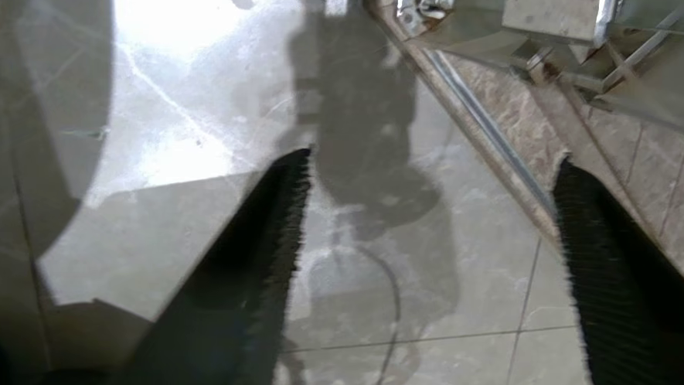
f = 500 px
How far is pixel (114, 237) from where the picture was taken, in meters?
It's about 0.560 meters away.
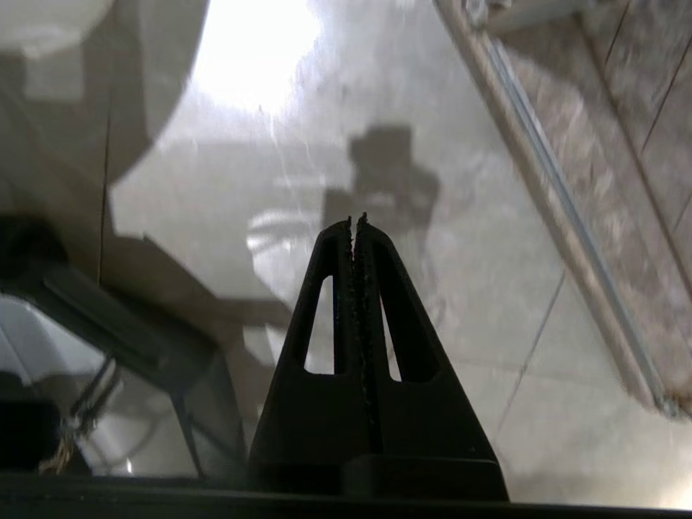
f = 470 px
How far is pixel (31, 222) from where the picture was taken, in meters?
It's about 0.503 meters away.
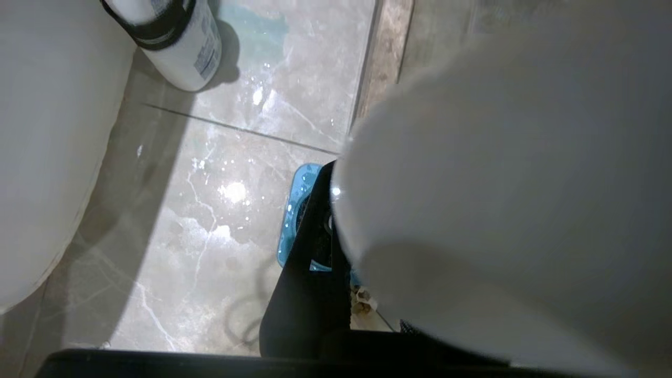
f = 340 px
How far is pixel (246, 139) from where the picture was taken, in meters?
It's about 0.477 meters away.
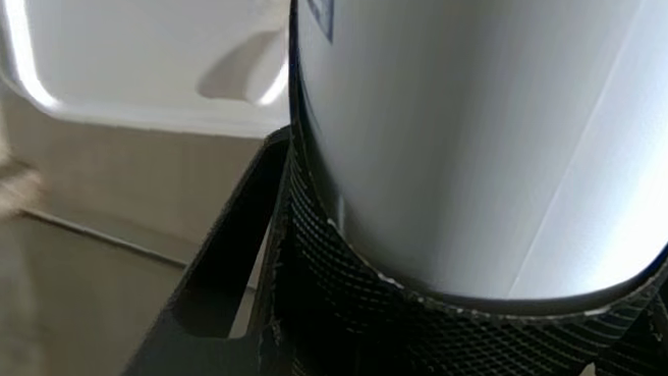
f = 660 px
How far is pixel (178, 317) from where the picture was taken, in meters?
It's about 0.085 meters away.
